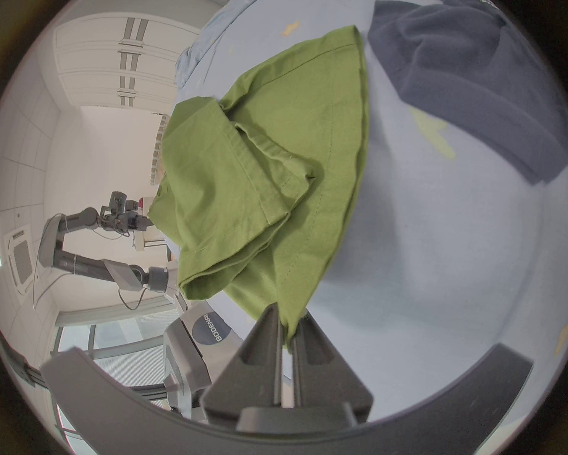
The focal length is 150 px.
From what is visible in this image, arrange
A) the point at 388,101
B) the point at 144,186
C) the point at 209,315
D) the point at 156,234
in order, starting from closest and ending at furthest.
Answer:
the point at 388,101 < the point at 209,315 < the point at 144,186 < the point at 156,234

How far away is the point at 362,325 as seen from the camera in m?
0.084

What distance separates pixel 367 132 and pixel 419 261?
3.12 inches

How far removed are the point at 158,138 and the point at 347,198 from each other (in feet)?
1.864

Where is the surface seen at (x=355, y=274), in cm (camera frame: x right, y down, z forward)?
(4.5, 2.9, 8.9)

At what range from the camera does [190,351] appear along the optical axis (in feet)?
0.619

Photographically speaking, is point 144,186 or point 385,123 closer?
point 385,123

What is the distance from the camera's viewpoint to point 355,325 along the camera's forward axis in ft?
0.288

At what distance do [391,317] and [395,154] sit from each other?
9.6cm

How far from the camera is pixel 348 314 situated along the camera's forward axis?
3.60 inches

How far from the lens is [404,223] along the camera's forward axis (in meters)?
0.070

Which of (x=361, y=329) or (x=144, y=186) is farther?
(x=144, y=186)

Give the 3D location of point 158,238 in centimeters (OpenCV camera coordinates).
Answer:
(-260.3, 22.3, 264.4)

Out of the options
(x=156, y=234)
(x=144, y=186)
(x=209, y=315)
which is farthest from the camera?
(x=156, y=234)

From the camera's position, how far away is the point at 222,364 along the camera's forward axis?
0.589ft

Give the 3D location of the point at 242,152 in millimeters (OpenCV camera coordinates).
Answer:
(-38, -69, 131)

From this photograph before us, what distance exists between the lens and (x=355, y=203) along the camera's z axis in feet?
0.282

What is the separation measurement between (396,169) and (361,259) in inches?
2.21

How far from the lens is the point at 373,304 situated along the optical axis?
0.081m

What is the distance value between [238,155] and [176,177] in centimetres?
9.7

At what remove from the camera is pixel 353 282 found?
0.090m

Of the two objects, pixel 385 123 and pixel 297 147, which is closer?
pixel 385 123

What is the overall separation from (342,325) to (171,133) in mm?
309
